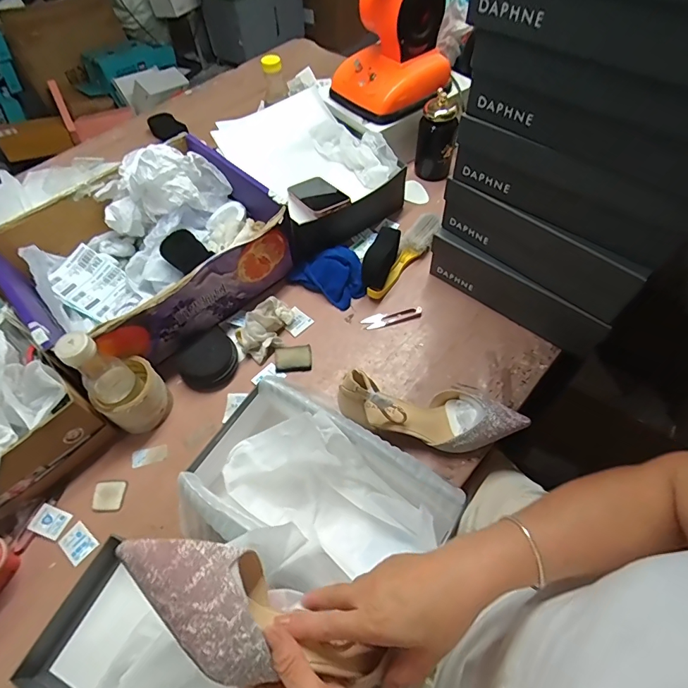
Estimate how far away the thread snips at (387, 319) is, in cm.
73.3
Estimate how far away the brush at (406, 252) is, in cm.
78.4
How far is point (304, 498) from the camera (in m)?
0.45
